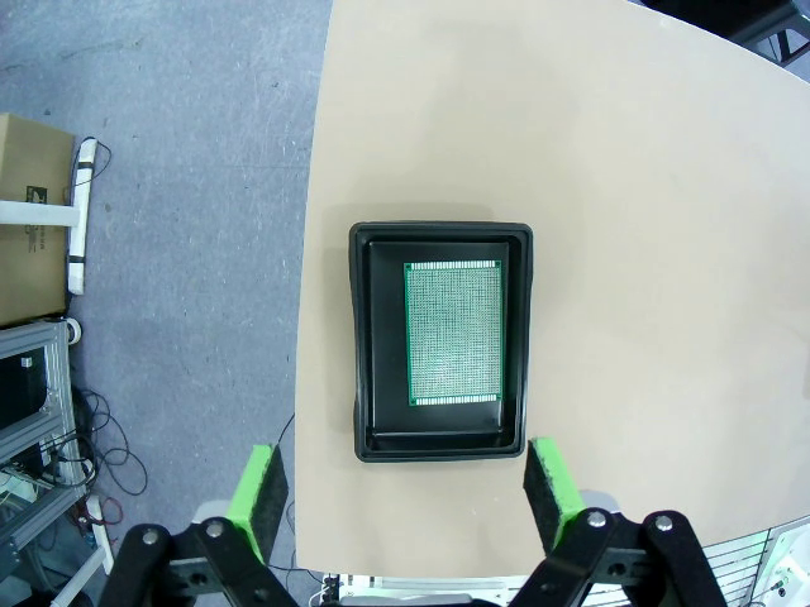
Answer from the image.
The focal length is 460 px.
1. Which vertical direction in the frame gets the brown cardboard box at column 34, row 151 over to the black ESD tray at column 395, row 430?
down
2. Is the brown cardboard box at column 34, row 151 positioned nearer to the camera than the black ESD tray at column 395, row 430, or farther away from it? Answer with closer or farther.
farther
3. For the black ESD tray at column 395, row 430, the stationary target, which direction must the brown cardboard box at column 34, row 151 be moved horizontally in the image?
right
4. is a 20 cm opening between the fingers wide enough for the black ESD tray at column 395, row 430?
Yes
